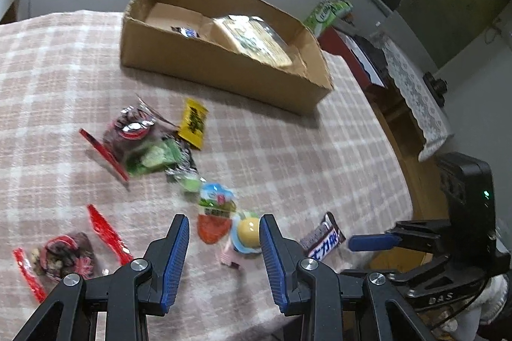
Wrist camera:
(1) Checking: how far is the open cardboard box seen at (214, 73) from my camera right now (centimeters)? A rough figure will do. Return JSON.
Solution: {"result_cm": 23}
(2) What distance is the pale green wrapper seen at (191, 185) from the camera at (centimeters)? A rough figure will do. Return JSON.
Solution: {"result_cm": 20}
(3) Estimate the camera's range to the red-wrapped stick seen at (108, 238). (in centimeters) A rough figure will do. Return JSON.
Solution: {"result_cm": 14}
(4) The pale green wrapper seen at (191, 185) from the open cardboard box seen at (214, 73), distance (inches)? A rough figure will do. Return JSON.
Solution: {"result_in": 5}
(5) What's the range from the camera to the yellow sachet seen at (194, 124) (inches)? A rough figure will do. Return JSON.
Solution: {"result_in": 9}
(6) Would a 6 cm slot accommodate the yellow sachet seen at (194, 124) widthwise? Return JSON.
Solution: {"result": true}
